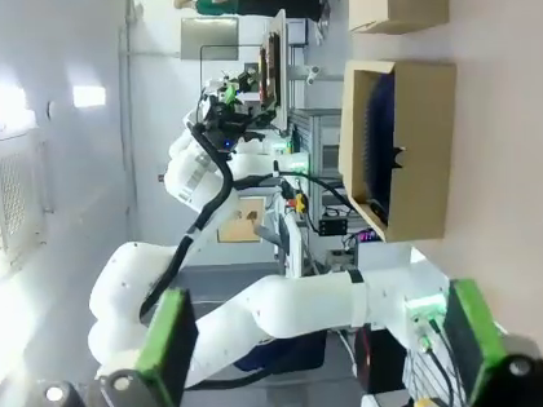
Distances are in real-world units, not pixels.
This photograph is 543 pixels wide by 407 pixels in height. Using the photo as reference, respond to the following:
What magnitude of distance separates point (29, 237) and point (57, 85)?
4.422 feet

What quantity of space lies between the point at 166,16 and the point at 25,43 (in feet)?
10.222

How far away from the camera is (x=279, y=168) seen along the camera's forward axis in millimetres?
2407

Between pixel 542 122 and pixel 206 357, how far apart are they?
2.327 ft

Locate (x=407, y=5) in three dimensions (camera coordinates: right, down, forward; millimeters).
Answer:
(174, -253, 539)

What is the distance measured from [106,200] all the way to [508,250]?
4.928 m

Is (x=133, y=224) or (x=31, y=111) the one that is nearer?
(x=31, y=111)

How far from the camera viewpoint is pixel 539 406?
85 mm

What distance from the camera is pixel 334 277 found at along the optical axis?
2.973 feet

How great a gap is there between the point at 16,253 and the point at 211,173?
7.702ft

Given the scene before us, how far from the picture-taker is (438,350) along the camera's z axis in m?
0.857

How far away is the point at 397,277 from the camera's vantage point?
90.3 cm

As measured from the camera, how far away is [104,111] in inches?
192.03

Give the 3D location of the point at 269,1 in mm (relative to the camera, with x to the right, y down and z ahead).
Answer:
(-33, -1973, 4252)

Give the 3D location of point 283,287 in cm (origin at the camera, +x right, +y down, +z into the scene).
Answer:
(2.2, 15.7, 85.4)

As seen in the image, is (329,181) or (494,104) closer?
(494,104)

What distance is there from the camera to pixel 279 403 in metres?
3.870

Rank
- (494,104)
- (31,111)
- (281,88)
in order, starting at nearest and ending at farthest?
(494,104), (281,88), (31,111)

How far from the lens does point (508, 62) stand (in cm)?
42.9

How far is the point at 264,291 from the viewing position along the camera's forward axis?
0.866 meters

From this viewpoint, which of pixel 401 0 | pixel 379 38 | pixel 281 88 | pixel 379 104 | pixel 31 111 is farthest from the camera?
pixel 31 111

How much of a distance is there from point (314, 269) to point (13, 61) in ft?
7.861

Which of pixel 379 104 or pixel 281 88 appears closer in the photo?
pixel 379 104
